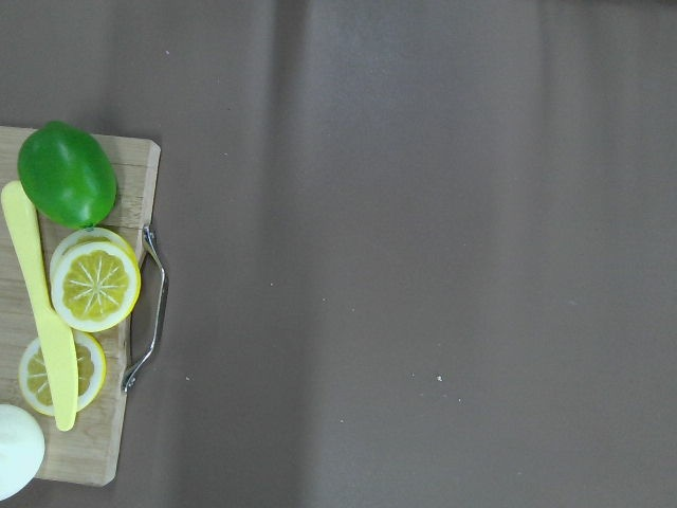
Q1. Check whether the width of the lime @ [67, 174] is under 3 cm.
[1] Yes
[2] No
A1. 2

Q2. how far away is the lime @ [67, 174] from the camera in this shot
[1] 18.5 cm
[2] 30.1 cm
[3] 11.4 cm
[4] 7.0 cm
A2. 2

